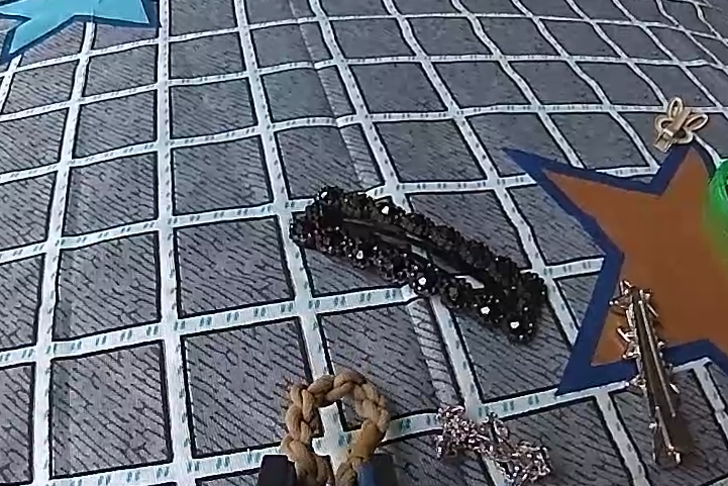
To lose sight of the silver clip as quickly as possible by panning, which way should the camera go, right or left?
Left.
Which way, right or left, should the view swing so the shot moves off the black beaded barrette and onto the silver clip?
Right.
